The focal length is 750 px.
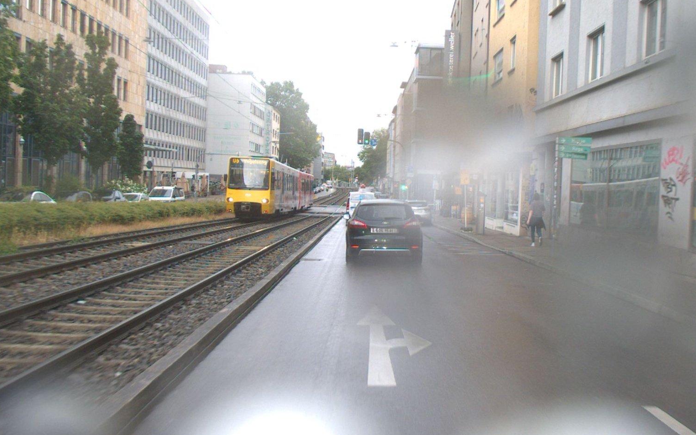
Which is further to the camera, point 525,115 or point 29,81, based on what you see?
point 29,81

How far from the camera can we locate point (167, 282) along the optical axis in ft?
45.1

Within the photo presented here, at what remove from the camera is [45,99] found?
134ft

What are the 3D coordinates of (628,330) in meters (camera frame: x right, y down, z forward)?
(3.49, 1.34, 9.17)

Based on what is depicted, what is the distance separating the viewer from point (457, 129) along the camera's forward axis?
5167 cm

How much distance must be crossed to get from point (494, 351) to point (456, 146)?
152ft

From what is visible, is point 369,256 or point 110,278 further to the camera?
point 369,256

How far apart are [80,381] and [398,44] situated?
37872 mm

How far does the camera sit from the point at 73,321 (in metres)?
9.60

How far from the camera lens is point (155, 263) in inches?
659

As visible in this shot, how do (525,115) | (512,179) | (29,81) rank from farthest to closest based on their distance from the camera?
(29,81), (512,179), (525,115)

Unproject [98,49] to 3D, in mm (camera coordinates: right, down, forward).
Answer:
(-15727, -10101, 47810)

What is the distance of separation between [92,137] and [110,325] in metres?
40.8

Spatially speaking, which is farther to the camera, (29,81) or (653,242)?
(29,81)

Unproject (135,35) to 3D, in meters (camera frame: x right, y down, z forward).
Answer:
(-18.26, -14.94, 65.14)

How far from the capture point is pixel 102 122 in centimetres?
4713

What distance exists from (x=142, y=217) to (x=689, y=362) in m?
24.6

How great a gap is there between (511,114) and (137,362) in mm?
29158

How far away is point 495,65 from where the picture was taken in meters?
38.2

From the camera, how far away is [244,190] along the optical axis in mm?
42657

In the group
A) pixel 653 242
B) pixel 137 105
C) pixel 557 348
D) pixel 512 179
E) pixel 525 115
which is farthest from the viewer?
pixel 137 105

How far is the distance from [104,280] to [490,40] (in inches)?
1191

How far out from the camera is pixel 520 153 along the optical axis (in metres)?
29.9
